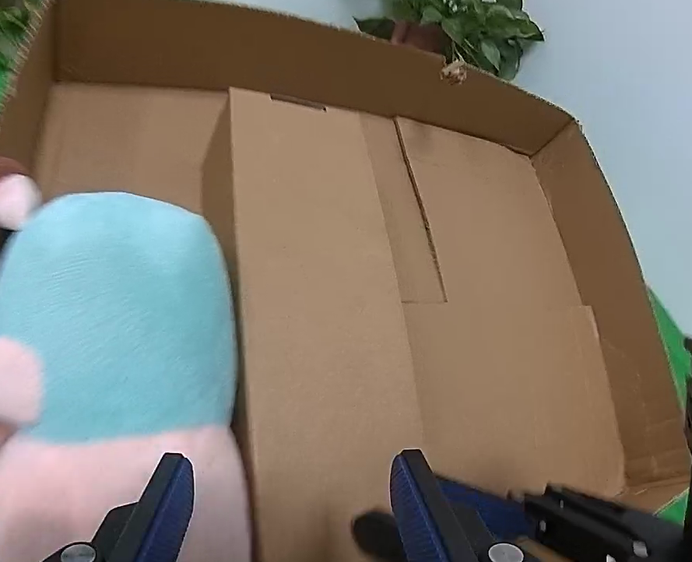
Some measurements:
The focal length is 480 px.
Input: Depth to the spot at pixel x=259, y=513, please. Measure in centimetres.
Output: 16.6 centimetres
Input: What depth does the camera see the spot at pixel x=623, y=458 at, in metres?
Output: 0.371 metres
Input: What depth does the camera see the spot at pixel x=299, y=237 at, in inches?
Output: 9.0 inches
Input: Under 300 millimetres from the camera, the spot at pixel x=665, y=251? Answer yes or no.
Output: no
